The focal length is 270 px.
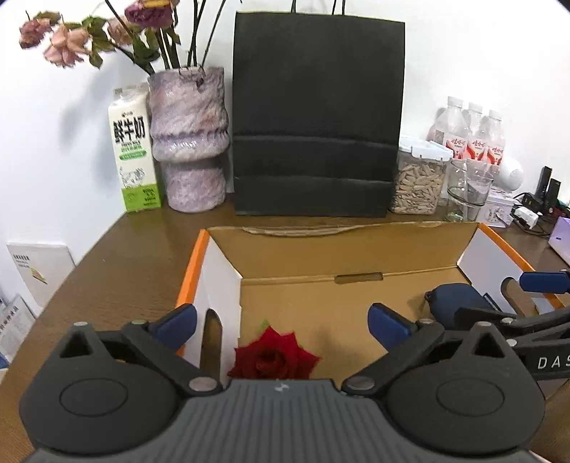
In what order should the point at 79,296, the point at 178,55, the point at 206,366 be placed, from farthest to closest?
the point at 178,55 > the point at 79,296 > the point at 206,366

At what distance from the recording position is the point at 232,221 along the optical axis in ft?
1.378

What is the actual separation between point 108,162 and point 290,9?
19.41 inches

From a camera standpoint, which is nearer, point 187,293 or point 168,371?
point 168,371

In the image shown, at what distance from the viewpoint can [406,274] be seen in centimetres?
29.8

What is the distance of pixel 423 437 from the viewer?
0.036 metres

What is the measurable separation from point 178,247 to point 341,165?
26.8 cm

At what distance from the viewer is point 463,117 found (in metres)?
0.427

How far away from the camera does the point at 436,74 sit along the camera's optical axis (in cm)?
40.5

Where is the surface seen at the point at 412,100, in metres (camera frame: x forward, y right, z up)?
(0.438, 0.248, 0.258)

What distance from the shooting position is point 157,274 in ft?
0.978

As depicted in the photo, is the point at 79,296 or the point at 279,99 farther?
the point at 279,99

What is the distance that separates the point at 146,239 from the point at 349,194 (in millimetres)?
323

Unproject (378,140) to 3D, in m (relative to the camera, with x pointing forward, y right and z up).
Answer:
(0.374, 0.142, 0.139)

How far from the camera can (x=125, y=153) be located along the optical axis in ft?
1.289

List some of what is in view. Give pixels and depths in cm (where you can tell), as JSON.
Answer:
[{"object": "purple vase", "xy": [189, 139], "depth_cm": 36.7}, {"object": "glass", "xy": [467, 189]}, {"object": "open cardboard box", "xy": [285, 297], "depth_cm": 26.8}, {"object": "pouch", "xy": [454, 299], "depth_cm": 20.9}, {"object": "milk carton", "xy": [135, 153], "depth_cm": 40.0}, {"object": "red rose", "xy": [276, 358], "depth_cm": 15.9}]

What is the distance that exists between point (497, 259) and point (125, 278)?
1.474 feet

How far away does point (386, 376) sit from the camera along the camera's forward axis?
6.1 centimetres
